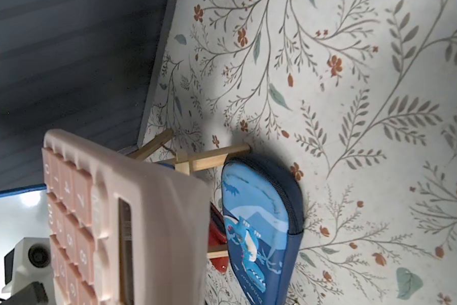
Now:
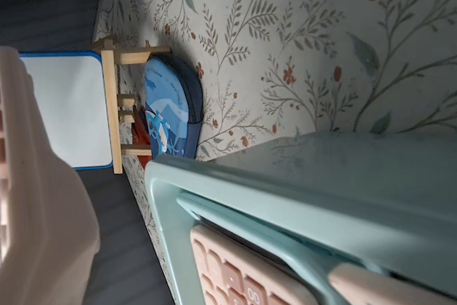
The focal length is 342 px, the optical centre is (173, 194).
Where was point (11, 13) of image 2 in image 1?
[63, 123]
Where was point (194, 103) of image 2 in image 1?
[295, 211]
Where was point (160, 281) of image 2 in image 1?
out of view
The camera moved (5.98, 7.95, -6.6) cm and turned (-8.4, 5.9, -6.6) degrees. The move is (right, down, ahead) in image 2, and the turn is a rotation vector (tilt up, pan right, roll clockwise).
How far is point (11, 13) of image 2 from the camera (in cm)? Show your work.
Same point in image 1: (63, 123)
Lens distortion: small, but non-square pixels can throw off triangulation
Depth by eye ≈ 60.6 cm
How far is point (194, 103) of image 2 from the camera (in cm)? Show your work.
Same point in image 1: (295, 211)
Lens distortion: small, but non-square pixels can throw off triangulation
Depth by eye ≈ 41.1 cm
